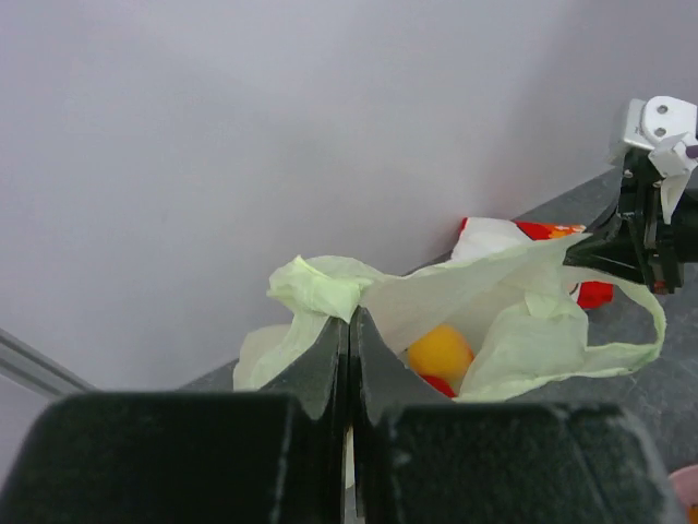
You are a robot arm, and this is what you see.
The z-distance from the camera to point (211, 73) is 427 millimeters.
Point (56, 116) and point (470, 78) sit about 471 millimeters from each other.
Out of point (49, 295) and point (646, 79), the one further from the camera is point (646, 79).
